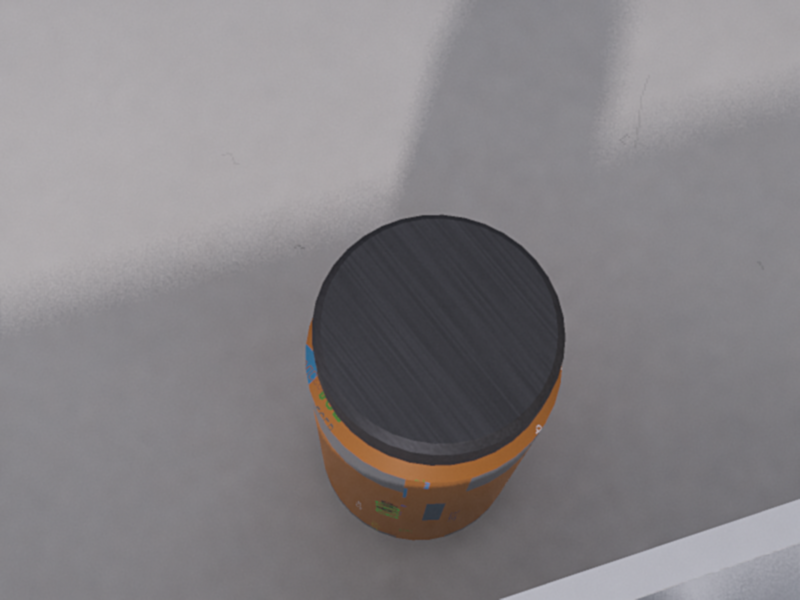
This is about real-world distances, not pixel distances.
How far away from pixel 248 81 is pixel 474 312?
0.638 feet

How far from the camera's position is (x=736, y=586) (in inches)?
12.84

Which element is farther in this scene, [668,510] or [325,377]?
[668,510]

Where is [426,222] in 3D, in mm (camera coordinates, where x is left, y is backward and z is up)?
(-6, -237, 18)

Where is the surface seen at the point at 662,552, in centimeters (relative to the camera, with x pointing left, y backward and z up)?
(-5.4, -21.4, -5.2)

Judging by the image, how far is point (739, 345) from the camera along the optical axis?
0.358m

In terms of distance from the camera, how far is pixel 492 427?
8.70 inches

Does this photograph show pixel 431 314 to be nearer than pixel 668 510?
Yes

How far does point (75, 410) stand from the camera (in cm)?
34.3

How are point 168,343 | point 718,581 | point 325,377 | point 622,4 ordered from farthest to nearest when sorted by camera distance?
point 622,4 → point 168,343 → point 718,581 → point 325,377

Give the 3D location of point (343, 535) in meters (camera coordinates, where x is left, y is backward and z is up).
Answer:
(0.018, -0.331, -0.075)

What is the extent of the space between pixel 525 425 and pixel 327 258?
6.07 inches

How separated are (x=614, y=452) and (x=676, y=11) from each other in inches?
7.00

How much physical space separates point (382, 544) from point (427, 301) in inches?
5.00

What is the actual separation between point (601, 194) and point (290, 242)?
11.3 centimetres

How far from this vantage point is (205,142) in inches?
14.95

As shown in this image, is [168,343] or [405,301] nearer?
[405,301]

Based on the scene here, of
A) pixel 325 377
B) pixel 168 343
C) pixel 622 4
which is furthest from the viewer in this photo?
pixel 622 4

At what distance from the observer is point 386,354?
0.741 ft

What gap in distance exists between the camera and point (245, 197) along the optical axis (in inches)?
14.66

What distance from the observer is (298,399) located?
1.137 feet

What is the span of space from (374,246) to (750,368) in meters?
0.177

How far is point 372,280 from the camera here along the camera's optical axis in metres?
0.232
